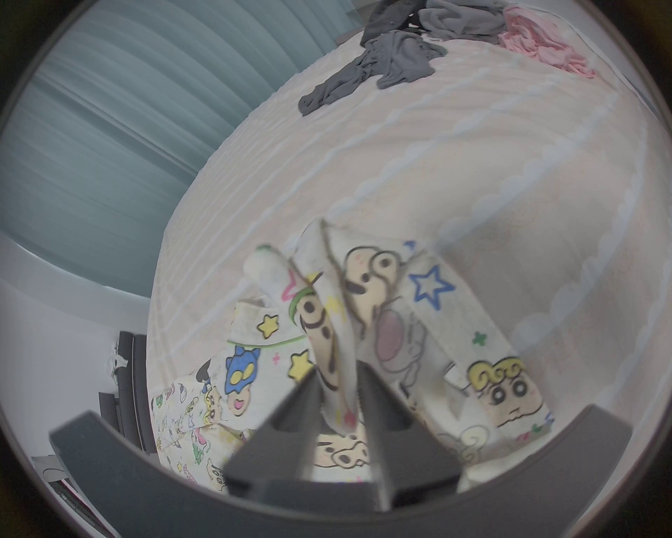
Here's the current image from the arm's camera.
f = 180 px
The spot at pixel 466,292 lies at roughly 9.0 cm from the camera.
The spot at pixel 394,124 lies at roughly 16.0 cm from the camera.
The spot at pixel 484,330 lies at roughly 7.9 cm from the camera.
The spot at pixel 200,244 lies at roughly 34.4 cm from the camera.
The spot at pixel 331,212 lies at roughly 16.2 cm from the camera.
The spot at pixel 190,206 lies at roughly 58.3 cm from the camera.
